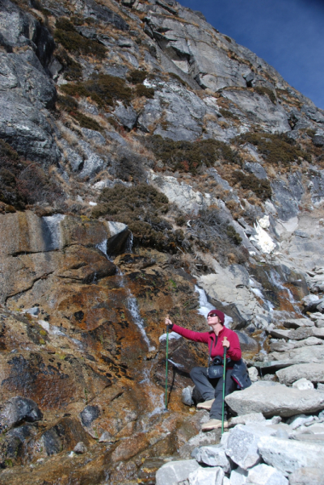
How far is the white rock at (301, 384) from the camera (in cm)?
514.5
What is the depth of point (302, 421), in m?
3.998
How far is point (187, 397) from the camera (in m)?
5.805
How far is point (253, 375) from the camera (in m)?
6.688
